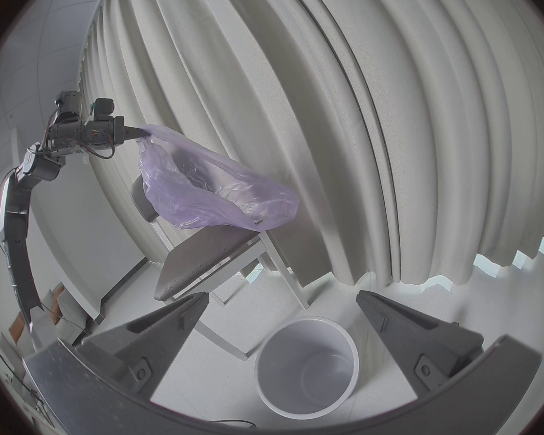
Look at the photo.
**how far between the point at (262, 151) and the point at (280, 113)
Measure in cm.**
13.1 centimetres

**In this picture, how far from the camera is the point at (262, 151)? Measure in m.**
0.480 metres

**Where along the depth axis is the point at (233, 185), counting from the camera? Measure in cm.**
33.8 centimetres

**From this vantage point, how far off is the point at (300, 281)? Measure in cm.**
68.2 centimetres

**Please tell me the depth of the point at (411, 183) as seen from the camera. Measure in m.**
0.294 metres

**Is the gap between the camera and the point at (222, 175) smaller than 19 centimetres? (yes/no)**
no

